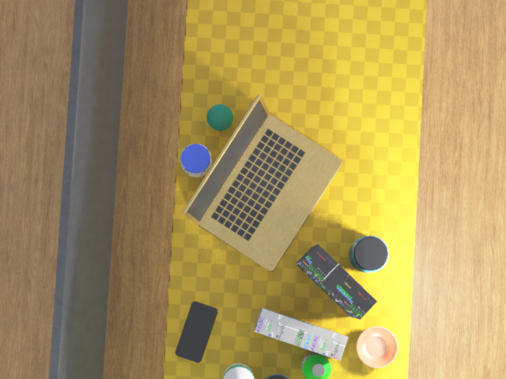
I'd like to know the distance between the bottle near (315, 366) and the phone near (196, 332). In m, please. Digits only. 0.33
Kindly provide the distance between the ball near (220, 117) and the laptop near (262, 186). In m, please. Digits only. 0.21
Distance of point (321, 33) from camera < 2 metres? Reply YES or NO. NO
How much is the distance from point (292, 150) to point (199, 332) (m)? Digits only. 0.51
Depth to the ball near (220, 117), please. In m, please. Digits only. 3.34
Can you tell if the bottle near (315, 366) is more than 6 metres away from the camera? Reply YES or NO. NO
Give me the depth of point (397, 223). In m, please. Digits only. 3.40
